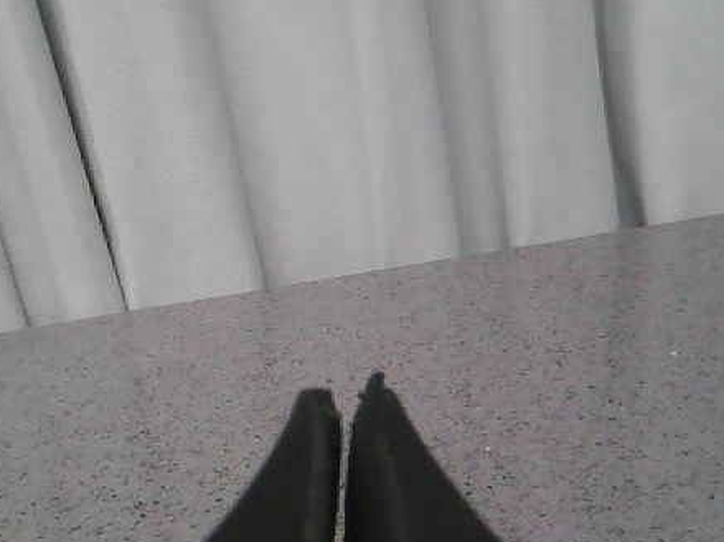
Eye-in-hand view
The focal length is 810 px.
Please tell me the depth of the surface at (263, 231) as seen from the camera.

Approximately 64.0 cm.

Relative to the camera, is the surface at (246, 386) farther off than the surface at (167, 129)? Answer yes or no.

No.

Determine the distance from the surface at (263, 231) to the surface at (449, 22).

Approximately 21.5 cm.

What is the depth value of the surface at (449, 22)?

Approximately 59.9 cm.

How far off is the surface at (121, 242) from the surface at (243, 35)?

Approximately 17.8 cm.

